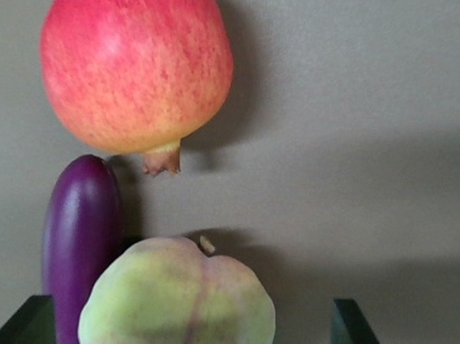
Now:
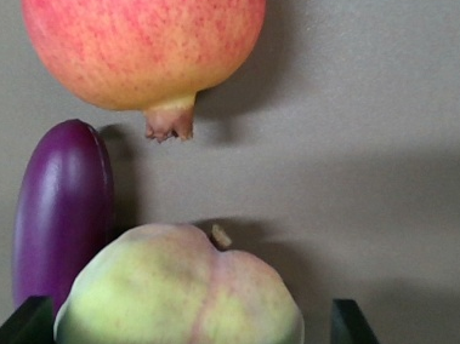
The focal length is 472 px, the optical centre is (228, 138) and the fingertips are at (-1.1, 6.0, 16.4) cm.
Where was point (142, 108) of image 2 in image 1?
[139, 152]
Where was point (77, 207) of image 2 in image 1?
[94, 226]
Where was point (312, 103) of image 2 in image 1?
[278, 136]
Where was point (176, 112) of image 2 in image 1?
[166, 153]
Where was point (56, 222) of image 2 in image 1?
[79, 239]
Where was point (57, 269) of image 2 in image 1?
[81, 275]
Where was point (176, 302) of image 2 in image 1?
[177, 296]
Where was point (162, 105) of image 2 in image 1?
[154, 150]
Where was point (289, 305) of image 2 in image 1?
[262, 295]
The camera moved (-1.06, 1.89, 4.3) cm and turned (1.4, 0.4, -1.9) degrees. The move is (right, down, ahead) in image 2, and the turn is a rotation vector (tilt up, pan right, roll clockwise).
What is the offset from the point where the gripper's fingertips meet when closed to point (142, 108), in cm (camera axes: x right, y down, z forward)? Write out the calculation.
In image 1: (139, 152)
Lens distortion: small
Corrected for the turn = (139, 152) rotated by (-1.4, -0.4, 1.9) degrees = (135, 161)
Parallax in y = 161 − 108 = 53 px
Pixels from centre = 161 − 138 = 23 px
Depth = (focal length × move down − pixels from centre × move ahead) / parallax = (472 × 1.89 − 23 × 4.3) / 53 = (892.08 − 98.9) / 53 = 793.18 / 53 = 15.0 cm
Right of the camera = (x − centre x) × depth / focal length = (142 − 228) × 15.0 / 472 = -2.7 cm
Down from the camera = (y − centre y) × depth / focal length = (108 − 138) × 15.0 / 472 = -1.0 cm
From the fingertips = (right, down, depth) − fingertips = (-2.7, -1.0, 15.0) − (-1.1, 6.0, 16.4) = (-1.6, -7.0, -1.4) cm
Between the fingers? no
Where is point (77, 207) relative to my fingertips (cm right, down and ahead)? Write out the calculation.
In image 1: (94, 226)
Lens distortion: small
Corrected for the turn = (94, 226) rotated by (-1.4, -0.4, 1.9) degrees = (87, 234)
Parallax in y = 234 − 207 = 27 px
Pixels from centre = 234 − 138 = 96 px
Depth = (focal length × move down − pixels from centre × move ahead) / parallax = (472 × 1.89 − 96 × 4.3) / 27 = (892.08 − 412.8) / 27 = 479.28 / 27 = 17.8 cm
Right of the camera = (x − centre x) × depth / focal length = (77 − 228) × 17.8 / 472 = -5.7 cm
Down from the camera = (y − centre y) × depth / focal length = (207 − 138) × 17.8 / 472 = 2.6 cm
From the fingertips = (right, down, depth) − fingertips = (-5.7, 2.6, 17.8) − (-1.1, 6.0, 16.4) = (-4.6, -3.4, 1.4) cm
Between the fingers? no
